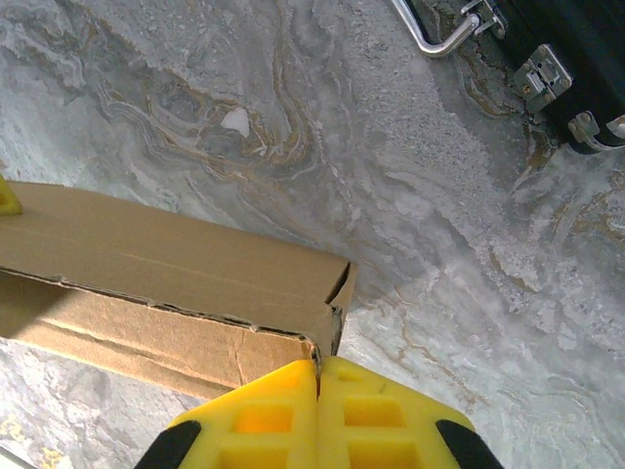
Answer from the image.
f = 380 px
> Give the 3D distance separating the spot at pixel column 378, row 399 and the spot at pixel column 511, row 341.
About 8.0in apart.
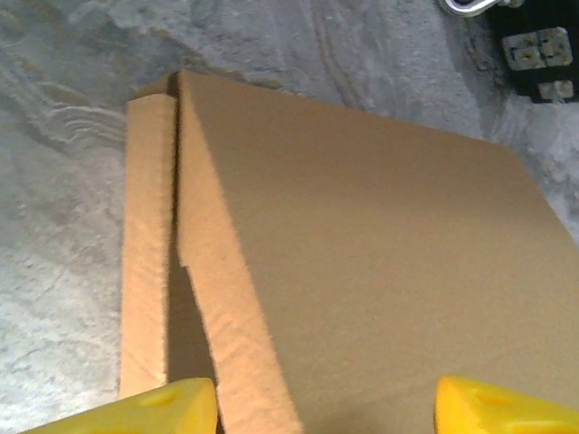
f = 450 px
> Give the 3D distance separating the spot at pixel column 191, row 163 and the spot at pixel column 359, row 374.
About 3.0in apart.
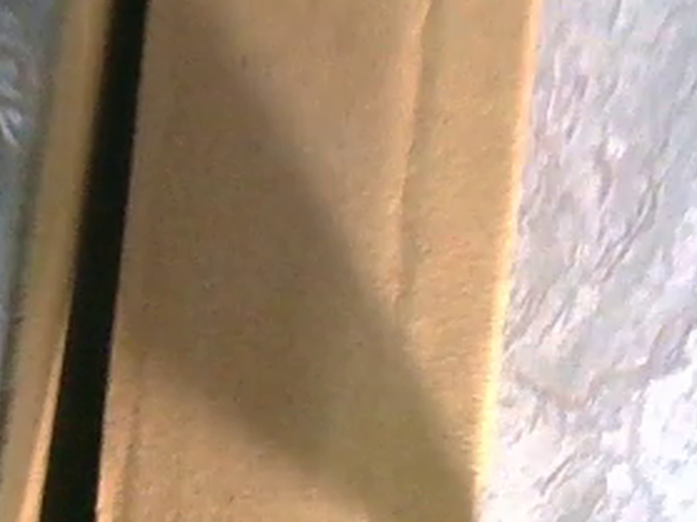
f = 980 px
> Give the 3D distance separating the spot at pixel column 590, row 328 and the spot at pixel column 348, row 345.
About 6.1in apart.
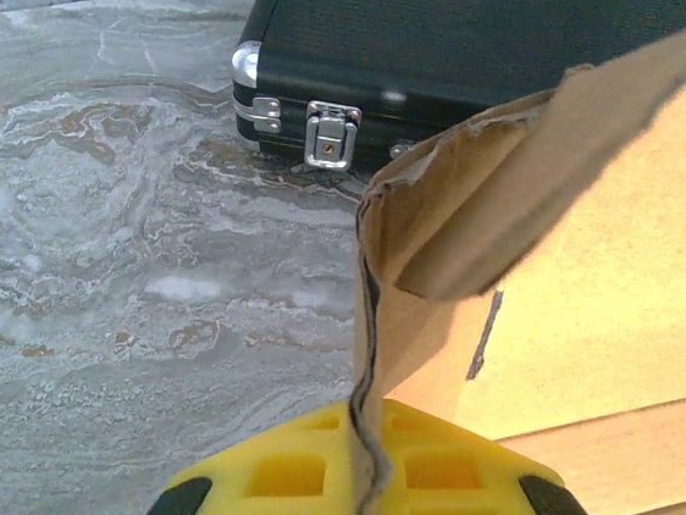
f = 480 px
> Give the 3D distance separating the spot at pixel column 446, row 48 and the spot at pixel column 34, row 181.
About 8.8in apart.
